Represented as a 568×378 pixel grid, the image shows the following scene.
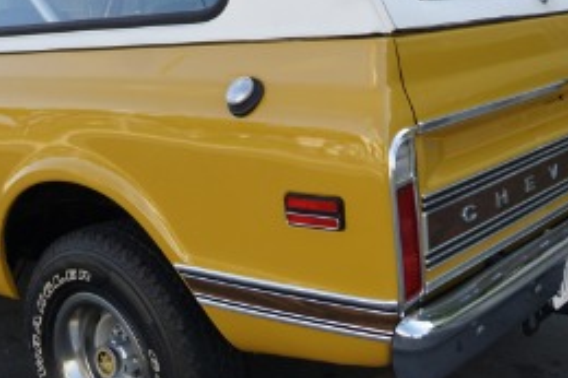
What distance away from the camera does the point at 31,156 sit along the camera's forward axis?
123 inches

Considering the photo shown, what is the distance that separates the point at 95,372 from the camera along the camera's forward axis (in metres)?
3.27

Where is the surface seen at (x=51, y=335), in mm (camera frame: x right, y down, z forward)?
(-792, 497, 3255)

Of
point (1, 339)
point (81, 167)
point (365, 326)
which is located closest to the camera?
point (365, 326)

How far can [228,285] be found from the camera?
266cm

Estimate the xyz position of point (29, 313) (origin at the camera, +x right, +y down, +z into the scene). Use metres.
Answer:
(-0.87, 0.43, 3.27)

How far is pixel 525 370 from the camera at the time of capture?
3.84 meters

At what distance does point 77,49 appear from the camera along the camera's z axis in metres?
3.09

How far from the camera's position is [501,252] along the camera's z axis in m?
2.86

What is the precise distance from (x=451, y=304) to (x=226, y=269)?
61 centimetres

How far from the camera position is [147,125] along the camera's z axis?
279 cm

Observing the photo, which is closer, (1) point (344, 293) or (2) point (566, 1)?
(1) point (344, 293)

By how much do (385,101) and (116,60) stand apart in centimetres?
98

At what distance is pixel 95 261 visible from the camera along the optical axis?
296 centimetres

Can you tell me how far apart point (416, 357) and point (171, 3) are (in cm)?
130

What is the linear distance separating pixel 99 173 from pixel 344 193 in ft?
2.91

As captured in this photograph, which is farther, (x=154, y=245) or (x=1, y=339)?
(x=1, y=339)

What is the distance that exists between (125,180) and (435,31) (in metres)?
1.01

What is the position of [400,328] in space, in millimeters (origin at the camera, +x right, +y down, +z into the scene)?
(287, 343, 2394)

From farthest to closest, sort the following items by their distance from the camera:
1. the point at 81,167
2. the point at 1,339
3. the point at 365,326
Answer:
the point at 1,339 → the point at 81,167 → the point at 365,326

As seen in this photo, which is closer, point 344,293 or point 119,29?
point 344,293

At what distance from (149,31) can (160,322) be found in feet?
2.87

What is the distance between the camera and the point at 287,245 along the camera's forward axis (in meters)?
2.54
